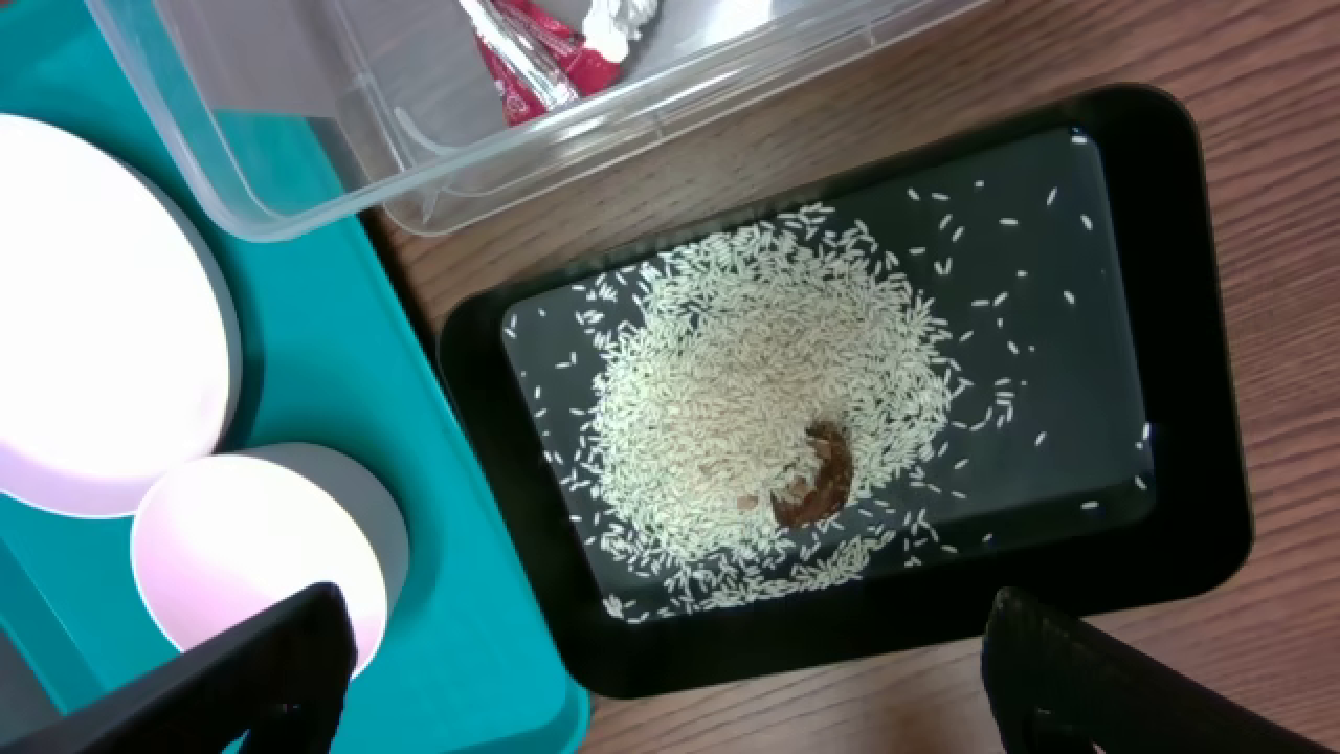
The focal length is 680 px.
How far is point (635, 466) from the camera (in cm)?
30.7
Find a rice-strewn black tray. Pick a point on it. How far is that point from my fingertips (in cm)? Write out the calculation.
Where the fingertips would meet: at (662, 623), depth ≈ 9.5 cm
Rice-strewn black tray: at (1096, 516), depth ≈ 28.7 cm
Ahead = object depth - fingertip depth = 28.7 - 9.5 = 19.2 cm
Right of the fingertips ≈ 18.4 cm
Down from the fingertips ≈ 2.6 cm
Straight-line distance = √(ahead² + right² + down²) = √(19.2² + 18.4² + 2.6²) = 26.7 cm
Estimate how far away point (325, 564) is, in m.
0.29
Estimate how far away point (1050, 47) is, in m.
0.24
